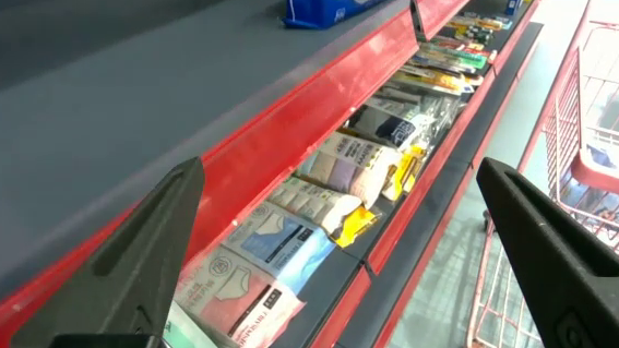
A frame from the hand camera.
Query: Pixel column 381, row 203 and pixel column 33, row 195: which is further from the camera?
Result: Pixel column 381, row 203.
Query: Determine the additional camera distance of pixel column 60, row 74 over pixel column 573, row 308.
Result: 6.2 inches.
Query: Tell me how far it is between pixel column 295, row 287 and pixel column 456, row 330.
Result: 27.2 inches.
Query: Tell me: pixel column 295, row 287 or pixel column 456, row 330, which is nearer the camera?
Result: Pixel column 295, row 287.
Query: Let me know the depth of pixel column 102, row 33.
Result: 11.4 inches.
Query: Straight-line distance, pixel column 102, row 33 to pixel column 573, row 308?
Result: 13.4 inches.
